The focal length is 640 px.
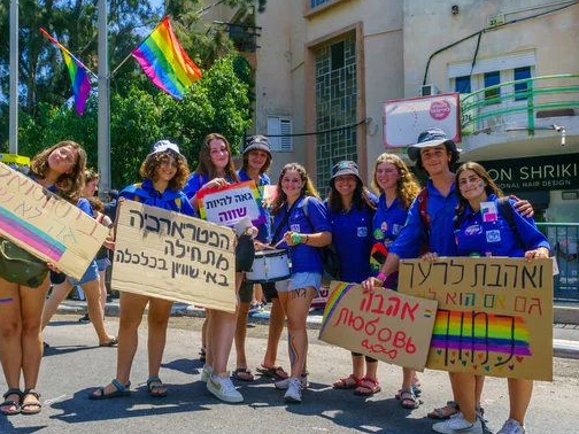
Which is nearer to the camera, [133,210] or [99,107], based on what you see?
[133,210]

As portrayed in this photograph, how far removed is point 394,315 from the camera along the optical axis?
177 inches

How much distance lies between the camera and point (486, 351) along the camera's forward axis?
408cm

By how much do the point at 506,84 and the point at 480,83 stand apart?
1.88 metres

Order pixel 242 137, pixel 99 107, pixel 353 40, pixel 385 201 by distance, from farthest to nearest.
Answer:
1. pixel 242 137
2. pixel 353 40
3. pixel 99 107
4. pixel 385 201

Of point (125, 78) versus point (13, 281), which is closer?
point (13, 281)

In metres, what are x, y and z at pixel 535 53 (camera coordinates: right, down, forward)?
(6.02, -4.00, 15.89)

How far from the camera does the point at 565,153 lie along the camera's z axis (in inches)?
625

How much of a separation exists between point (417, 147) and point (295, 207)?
1167 millimetres

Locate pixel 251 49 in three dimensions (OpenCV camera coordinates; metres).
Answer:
(-1.37, -5.94, 22.82)

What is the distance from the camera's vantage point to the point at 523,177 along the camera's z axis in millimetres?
16525

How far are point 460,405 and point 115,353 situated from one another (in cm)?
385

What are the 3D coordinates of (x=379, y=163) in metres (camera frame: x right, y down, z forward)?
(0.73, -0.43, 5.24)

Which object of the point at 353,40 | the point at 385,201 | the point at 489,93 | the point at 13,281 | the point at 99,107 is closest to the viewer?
the point at 13,281

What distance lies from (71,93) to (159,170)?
62.9 feet

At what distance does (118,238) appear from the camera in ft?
14.7

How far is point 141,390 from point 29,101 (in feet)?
63.4

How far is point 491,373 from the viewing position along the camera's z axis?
4043 mm

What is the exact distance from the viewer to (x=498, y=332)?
409 cm

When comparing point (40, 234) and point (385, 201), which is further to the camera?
point (385, 201)

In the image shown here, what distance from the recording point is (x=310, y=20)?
69.1 feet

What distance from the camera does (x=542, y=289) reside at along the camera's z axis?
3.98 m

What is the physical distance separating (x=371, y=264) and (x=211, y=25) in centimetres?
1974
